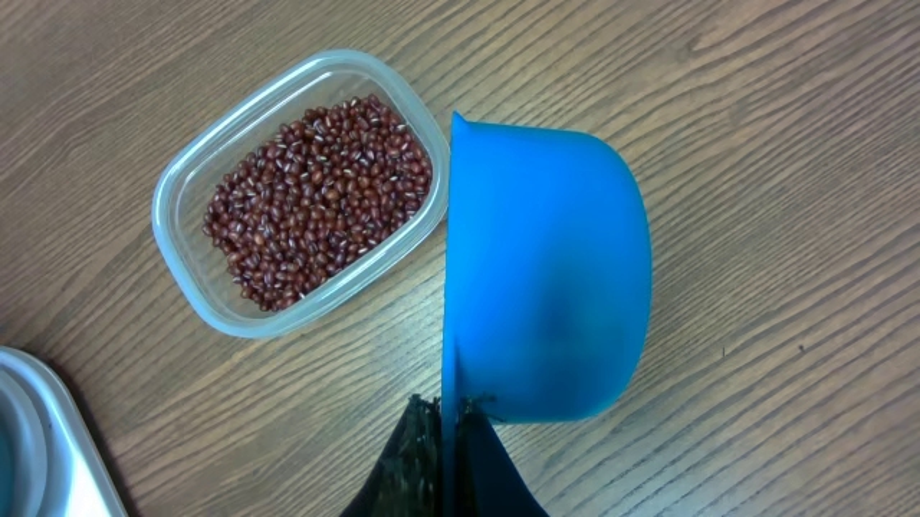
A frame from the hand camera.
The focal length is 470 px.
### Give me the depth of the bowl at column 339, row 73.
I'd estimate 0.257 meters.

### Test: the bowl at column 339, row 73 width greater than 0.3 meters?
no

